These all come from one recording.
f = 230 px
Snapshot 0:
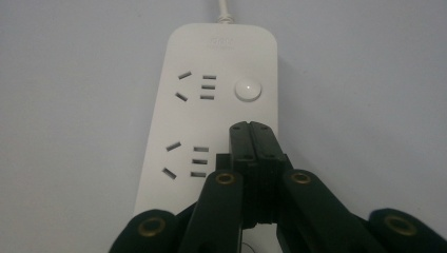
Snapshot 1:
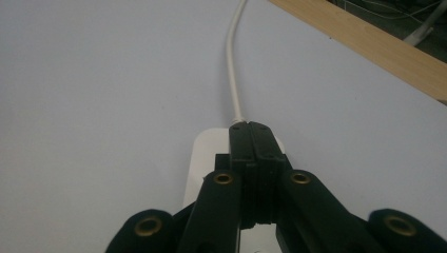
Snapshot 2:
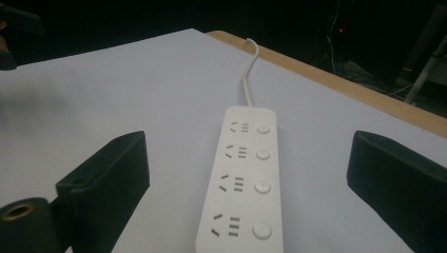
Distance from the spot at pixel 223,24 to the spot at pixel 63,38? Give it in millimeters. 514
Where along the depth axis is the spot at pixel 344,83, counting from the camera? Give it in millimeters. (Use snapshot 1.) 235
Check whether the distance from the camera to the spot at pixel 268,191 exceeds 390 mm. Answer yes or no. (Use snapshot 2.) No.
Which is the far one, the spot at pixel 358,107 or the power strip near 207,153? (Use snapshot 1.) spot at pixel 358,107
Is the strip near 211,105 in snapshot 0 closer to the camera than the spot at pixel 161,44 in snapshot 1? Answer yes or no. Yes.
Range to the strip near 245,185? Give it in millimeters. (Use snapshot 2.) 212
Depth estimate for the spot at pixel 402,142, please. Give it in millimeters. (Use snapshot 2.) 304
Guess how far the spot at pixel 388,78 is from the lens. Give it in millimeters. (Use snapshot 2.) 1424
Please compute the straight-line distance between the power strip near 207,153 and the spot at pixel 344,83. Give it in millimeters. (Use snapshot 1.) 168
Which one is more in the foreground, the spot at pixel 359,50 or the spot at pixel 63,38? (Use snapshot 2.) spot at pixel 63,38
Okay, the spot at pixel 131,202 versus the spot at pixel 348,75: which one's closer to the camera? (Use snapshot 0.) spot at pixel 131,202
